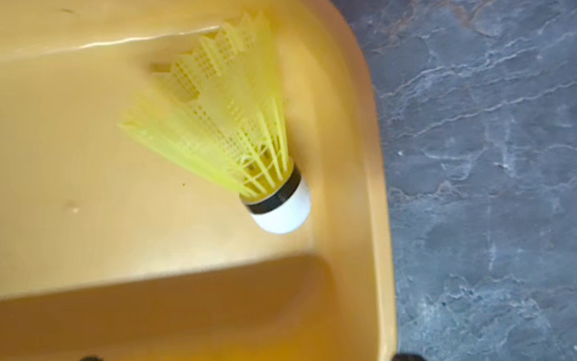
How far does pixel (527,273) lie from the point of view of this shot? In cm, please. Number only. 22.9
How far does pixel (567,246) lie from the point of view of this shot? In cm, please. Number only. 22.7
How far does pixel (543,207) lie from the point of view of this shot? In cm, please. Number only. 22.2
How far does pixel (100,169) lie from the point of view of this shot? In cm, please. Number only. 19.4
How far does pixel (555,89) lie from the point of view of this shot? In cm, please. Number only. 20.9
How far does pixel (302,283) lie from the point of view of this shot? In cm, please. Number only. 21.5
Can you estimate how far pixel (173,235) is from pixel (555,89)? In cm, please. Number only. 17.9
How far is it from pixel (543,207) over to pixel (302,283)? In cm, please. Number only. 11.5
